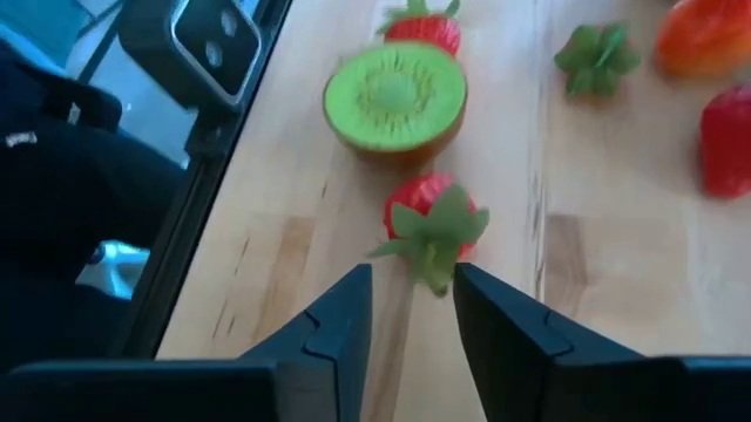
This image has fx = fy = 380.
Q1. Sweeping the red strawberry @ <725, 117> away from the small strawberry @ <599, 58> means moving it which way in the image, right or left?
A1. Right

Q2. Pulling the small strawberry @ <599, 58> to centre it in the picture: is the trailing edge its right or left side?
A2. Right

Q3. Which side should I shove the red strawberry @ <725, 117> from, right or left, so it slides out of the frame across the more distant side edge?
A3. Right

